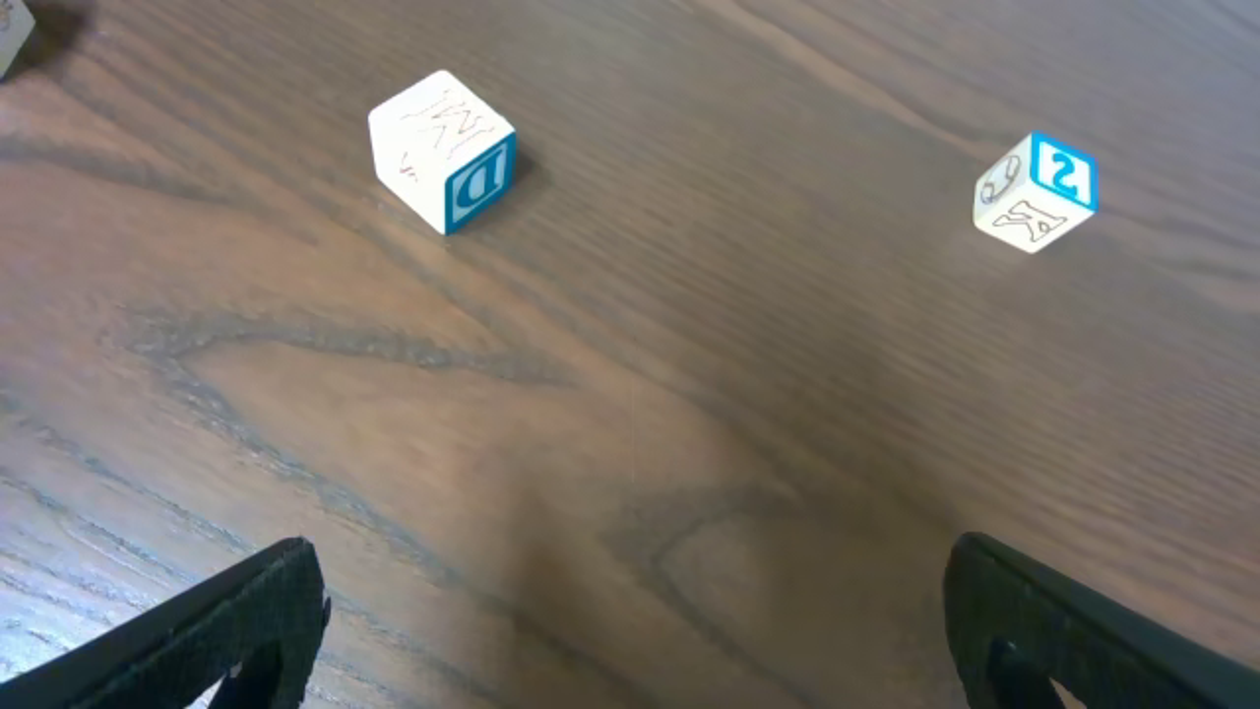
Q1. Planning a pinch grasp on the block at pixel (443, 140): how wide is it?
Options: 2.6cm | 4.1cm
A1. 4.1cm

